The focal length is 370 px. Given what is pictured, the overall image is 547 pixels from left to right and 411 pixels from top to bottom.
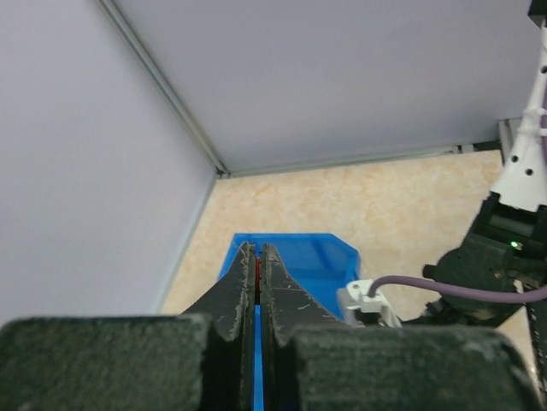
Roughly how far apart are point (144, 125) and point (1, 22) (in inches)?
13.20

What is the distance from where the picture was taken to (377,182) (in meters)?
0.84

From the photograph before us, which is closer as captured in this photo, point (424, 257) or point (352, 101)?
point (424, 257)

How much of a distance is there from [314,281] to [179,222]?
41.4 centimetres

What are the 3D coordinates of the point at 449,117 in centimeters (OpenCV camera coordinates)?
(38.6, -19.2, 82.0)

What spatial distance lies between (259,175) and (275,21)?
401mm

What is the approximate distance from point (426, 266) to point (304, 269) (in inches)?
15.76

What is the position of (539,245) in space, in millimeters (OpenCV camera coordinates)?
(249, 37, 352)

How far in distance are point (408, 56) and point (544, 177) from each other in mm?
468

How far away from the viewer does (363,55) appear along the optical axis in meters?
0.75

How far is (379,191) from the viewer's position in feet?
2.68

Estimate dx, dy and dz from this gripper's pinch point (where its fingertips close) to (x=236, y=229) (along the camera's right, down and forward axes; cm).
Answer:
(-8.7, 3.9, 77.0)

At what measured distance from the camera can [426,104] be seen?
31.90 inches

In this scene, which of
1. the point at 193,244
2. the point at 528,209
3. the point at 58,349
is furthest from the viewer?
the point at 193,244

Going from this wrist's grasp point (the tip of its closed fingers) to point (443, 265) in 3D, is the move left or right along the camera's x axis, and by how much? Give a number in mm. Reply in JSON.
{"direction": "right", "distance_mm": 163}

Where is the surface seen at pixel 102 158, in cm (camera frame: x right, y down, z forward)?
(-36.2, -9.8, 76.3)

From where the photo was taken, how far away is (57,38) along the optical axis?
686 mm

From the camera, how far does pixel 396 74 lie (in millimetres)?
768

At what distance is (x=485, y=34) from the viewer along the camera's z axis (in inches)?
26.42

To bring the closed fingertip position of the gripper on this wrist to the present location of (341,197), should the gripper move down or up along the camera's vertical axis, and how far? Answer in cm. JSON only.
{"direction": "up", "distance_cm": 3.8}

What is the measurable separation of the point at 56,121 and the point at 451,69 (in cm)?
77.0

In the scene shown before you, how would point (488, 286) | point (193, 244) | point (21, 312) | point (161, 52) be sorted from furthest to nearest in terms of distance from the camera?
1. point (193, 244)
2. point (161, 52)
3. point (21, 312)
4. point (488, 286)

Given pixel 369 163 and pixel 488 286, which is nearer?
pixel 488 286

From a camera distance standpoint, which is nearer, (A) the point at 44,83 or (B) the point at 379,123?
(A) the point at 44,83

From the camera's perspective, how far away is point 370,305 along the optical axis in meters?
0.37

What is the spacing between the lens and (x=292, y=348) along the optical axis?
3.8 centimetres

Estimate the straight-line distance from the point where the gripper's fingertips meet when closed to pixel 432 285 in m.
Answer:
0.24
